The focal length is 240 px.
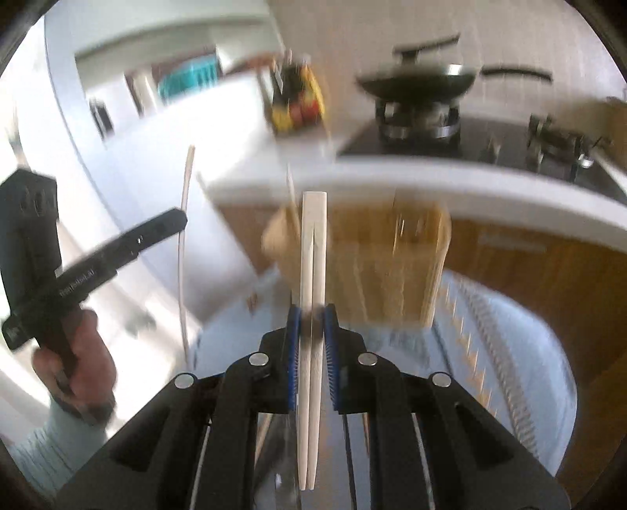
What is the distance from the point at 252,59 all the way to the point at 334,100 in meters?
0.357

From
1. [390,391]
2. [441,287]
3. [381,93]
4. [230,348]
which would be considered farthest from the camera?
[381,93]

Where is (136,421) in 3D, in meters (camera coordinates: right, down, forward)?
(-0.053, 0.050, 0.044)

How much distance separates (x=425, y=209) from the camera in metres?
0.231

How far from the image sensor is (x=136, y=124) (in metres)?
0.358

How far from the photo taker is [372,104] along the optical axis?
75.6 centimetres

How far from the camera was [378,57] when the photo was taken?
1.996 ft

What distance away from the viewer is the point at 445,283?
30.2 centimetres

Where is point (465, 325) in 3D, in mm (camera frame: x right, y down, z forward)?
(194, 88, 251)

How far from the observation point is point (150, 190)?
0.429 metres

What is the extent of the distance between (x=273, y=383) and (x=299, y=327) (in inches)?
1.88

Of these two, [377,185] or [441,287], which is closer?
[441,287]

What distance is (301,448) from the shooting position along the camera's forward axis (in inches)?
4.27

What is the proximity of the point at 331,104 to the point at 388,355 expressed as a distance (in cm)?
91.4

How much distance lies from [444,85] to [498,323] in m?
0.444

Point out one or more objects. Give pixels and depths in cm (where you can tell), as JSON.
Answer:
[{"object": "cloth", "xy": [509, 353]}, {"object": "basket", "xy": [372, 270], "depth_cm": 22.5}, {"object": "bottles", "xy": [298, 98], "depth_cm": 66.7}, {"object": "pan", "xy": [419, 84], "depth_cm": 35.8}, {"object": "counter", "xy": [392, 176], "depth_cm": 34.5}]

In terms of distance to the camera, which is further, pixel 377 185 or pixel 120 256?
pixel 377 185

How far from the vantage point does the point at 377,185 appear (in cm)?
36.1
